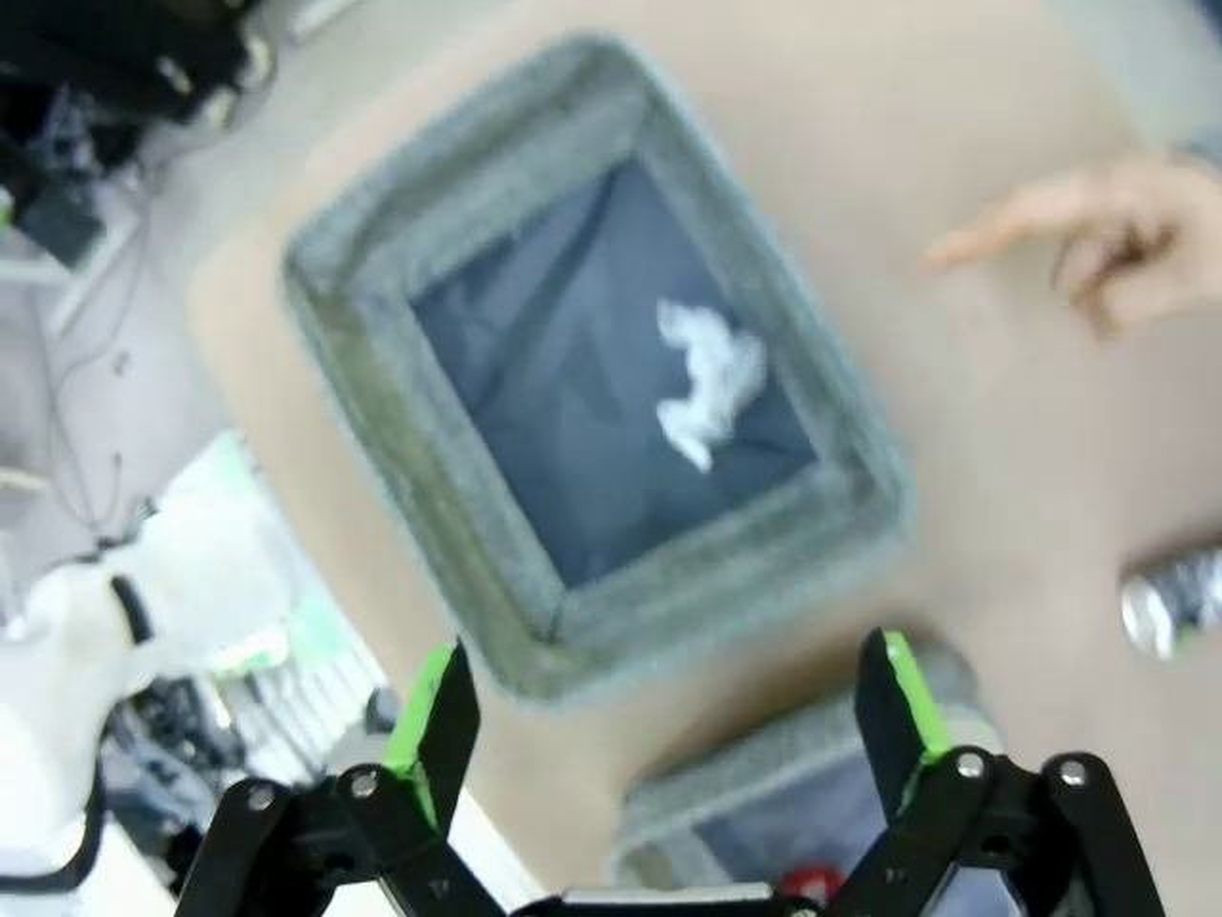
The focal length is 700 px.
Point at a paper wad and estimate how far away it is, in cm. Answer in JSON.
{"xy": [707, 383], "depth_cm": 33.8}
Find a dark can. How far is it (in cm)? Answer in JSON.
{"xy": [1175, 602], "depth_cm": 29.0}
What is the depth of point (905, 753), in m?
0.102
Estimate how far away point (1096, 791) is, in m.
0.076
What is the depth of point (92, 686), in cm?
38.6
